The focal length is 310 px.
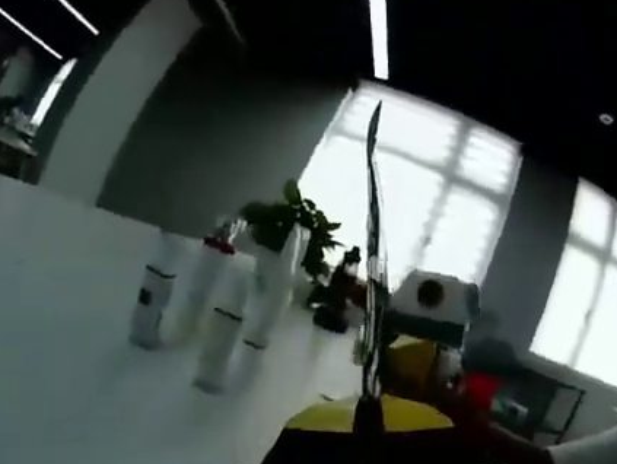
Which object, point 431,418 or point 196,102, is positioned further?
point 196,102

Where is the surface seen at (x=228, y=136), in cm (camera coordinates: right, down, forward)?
(-80.5, -92.9, 285.9)

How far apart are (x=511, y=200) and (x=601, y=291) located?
4.127 ft

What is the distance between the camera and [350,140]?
262.4 cm

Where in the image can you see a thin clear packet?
(371, 253)

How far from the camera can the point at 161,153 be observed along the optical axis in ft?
9.187

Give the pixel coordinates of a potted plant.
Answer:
(293, 221)

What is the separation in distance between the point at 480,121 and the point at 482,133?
5.26 inches

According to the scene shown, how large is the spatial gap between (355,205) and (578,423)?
288.2 centimetres

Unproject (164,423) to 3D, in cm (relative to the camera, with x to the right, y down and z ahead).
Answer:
(-11.7, 13.9, 18.3)

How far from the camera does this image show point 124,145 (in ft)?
8.049

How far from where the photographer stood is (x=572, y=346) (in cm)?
177.6

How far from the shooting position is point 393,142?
2555 millimetres

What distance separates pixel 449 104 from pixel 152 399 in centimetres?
303.3

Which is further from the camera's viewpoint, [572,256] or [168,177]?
[168,177]

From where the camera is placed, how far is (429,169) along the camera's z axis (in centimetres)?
244.2

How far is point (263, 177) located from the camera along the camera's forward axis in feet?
8.782

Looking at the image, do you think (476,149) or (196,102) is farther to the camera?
(196,102)

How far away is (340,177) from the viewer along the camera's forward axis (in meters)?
2.571
